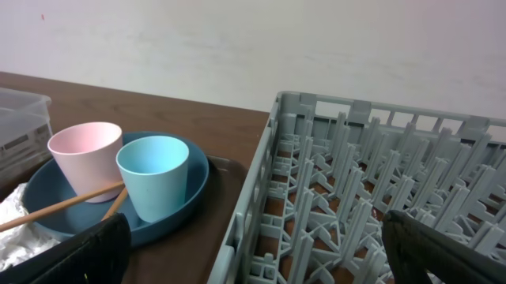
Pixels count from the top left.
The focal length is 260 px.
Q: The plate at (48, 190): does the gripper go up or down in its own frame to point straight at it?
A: down
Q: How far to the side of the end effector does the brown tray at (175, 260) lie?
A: left 80 mm
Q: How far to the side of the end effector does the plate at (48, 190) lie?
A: left 239 mm
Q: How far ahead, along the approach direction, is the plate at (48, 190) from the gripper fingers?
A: 174 mm
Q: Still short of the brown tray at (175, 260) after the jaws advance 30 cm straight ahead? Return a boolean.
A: false
